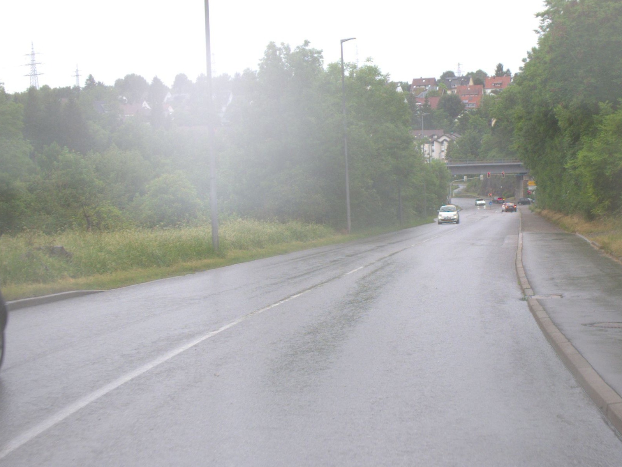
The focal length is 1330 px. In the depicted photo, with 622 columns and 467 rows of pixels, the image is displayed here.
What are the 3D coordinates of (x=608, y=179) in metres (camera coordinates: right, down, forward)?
(12.28, -2.20, 54.97)

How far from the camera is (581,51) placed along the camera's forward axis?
58.0 metres

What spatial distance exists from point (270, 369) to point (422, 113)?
67.7m

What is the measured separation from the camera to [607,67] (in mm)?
57605

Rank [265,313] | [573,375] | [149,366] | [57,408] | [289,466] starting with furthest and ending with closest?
1. [265,313]
2. [149,366]
3. [573,375]
4. [57,408]
5. [289,466]

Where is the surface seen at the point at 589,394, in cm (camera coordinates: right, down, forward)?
(221, 126, 1053)

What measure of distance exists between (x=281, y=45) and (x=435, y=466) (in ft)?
201

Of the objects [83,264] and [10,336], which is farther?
[83,264]

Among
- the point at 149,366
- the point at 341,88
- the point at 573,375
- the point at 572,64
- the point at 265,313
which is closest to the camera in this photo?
the point at 573,375

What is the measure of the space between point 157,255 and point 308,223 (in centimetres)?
2455

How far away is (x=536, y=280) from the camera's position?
79.1ft

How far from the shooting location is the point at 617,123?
188 ft

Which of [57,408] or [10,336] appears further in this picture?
[10,336]

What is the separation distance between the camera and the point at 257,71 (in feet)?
226

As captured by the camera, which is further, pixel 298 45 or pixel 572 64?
pixel 298 45

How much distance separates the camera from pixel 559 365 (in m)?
12.7

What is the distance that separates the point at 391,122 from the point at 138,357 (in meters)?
65.3

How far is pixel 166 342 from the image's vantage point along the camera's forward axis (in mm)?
14936

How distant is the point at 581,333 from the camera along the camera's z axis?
1446cm

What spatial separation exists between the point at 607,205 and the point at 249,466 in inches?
2030

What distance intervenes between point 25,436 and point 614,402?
4.17 meters

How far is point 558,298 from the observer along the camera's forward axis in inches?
809

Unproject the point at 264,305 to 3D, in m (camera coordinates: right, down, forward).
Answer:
(-0.70, 1.09, 20.24)
